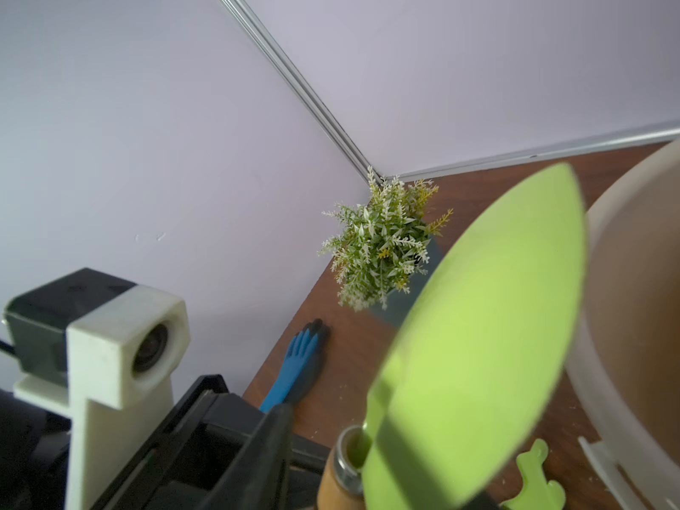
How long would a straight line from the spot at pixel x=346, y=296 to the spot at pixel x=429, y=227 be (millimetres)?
~131 mm
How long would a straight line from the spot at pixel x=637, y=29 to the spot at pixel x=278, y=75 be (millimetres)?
~599 mm
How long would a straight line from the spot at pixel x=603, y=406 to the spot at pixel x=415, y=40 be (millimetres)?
~514 mm
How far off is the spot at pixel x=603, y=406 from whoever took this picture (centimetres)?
It's roughly 12.4 cm from the lens.
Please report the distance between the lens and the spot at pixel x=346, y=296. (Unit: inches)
Somewhere near 14.8 in.
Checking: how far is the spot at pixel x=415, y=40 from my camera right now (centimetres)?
I'd say 46.5 cm.
